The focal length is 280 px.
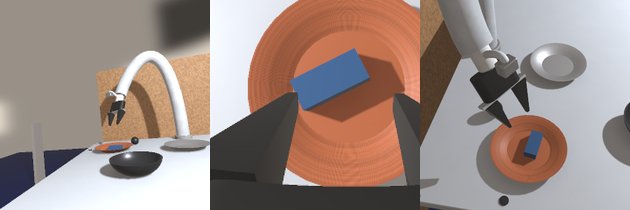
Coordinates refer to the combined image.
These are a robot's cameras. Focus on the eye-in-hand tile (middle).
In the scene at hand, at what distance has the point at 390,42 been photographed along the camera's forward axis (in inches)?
10.10

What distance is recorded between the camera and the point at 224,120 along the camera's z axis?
29.4 centimetres

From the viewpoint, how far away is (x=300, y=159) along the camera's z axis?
257 millimetres

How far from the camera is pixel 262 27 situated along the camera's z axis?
0.291m

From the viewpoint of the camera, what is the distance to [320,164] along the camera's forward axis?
255 millimetres

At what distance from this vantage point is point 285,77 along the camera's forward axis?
274 millimetres
